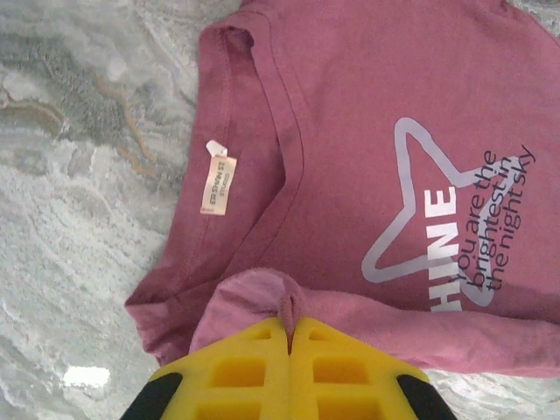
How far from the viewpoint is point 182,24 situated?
22.3 cm

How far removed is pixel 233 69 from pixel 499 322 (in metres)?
0.29

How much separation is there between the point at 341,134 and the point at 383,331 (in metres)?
0.14

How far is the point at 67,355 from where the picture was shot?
0.21 meters

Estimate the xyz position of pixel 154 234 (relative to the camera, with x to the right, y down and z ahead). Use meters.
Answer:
(-0.085, 0.015, 0.224)

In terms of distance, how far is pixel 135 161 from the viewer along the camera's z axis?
21.9 centimetres

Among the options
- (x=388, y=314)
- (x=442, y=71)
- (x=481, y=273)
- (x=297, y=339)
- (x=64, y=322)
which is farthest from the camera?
(x=481, y=273)

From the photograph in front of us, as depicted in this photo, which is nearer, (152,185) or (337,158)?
(152,185)

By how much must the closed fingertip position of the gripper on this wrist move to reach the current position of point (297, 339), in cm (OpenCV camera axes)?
(0.2, -0.6, -1.6)

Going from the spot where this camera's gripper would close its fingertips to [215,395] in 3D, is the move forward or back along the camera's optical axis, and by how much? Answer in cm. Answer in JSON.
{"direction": "back", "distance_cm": 3.4}

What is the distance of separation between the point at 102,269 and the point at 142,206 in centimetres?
4.7

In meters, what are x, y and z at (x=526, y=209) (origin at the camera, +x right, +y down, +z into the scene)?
(0.226, -0.001, 0.317)

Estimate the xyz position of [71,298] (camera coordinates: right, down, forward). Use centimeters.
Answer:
(-13.2, 5.5, 21.1)

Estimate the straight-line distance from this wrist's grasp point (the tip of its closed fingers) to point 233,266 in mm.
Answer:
147

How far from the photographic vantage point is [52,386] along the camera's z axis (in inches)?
8.29

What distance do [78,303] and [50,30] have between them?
6.53 inches

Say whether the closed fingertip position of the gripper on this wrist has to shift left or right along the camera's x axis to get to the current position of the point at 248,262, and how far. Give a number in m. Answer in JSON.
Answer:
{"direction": "left", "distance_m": 0.026}

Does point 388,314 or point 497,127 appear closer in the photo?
point 388,314

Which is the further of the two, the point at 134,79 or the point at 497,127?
the point at 497,127

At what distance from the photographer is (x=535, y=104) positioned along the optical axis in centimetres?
31.5

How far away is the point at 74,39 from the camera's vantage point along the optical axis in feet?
0.67

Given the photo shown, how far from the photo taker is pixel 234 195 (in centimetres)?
23.8

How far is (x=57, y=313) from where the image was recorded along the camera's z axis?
8.25 inches

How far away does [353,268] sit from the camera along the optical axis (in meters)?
0.27

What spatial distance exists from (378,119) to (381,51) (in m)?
0.05

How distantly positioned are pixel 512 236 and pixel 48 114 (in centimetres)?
37.7

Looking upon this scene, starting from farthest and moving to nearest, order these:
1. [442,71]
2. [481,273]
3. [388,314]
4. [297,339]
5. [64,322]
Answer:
[481,273], [442,71], [388,314], [64,322], [297,339]
